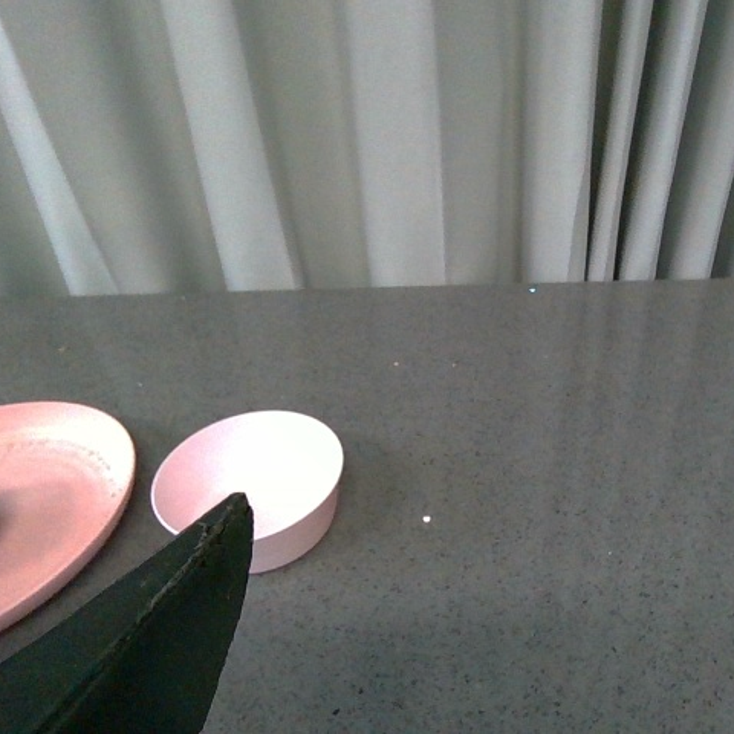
[INFO] remaining stroke from the fingertips to the bowl located at column 279, row 457: 27.1 cm
[INFO] gripper lateral delta to the bowl located at column 279, row 457: 13.5 cm left
